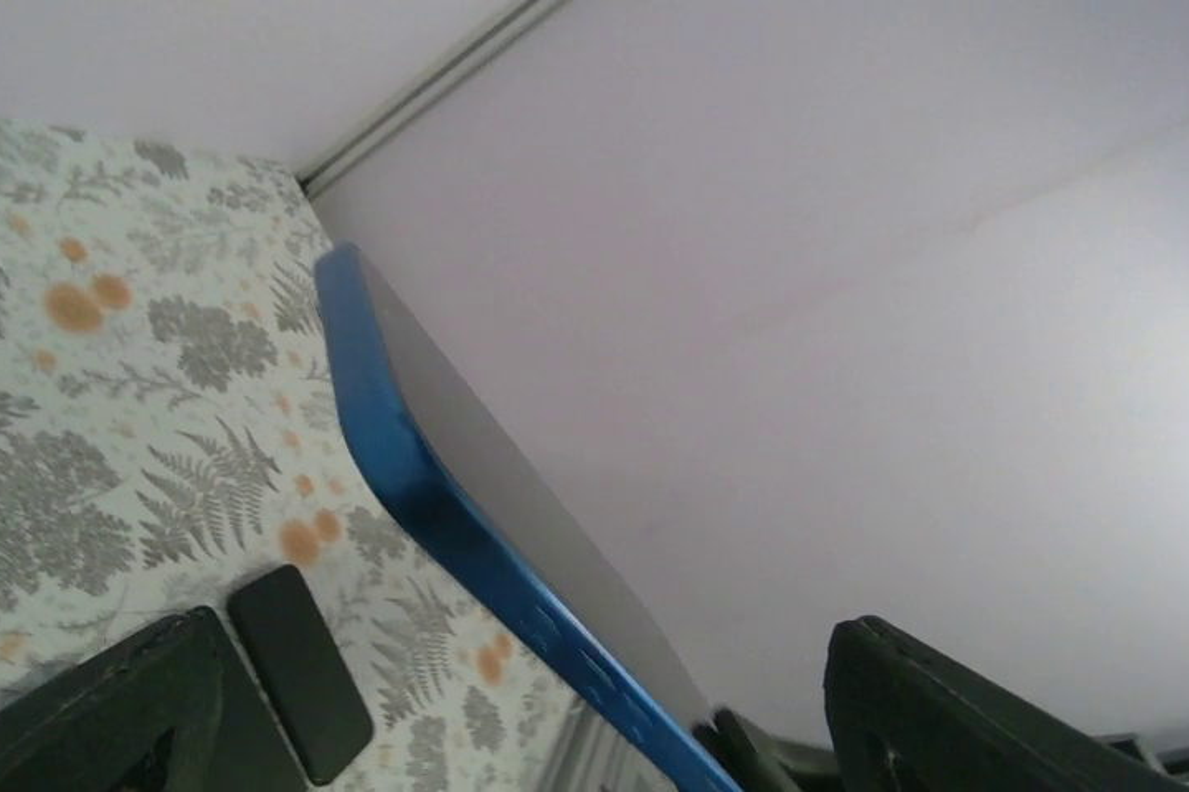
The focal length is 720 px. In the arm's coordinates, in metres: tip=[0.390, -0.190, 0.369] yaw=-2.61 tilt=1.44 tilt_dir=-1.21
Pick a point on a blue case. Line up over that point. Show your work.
Blue case: at (431, 507)
Going straight down, the gripper lands at: (523, 652)
Offset right in the image: about -0.029 m
Offset up in the image: about -0.002 m
Image right, in the arm's axes = (cos(yaw), sin(yaw)) = (cos(-2.61), sin(-2.61)) = (-0.862, -0.507)
Image up, in the arm's axes = (-sin(yaw), cos(yaw)) = (0.507, -0.862)
Move = offset right * image right + offset up * image up = -0.029 * (-0.862, -0.507) + (-0.002) * (0.507, -0.862) = (0.024, 0.016) m
Target = tip + move = (0.390, -0.190) + (0.024, 0.016) = (0.414, -0.174) m
Length of the move = sqrt(0.024^2 + 0.016^2) = 0.029 m
Lined up before the move (within 0.02 m)? 0.029 >= 0.02, so no
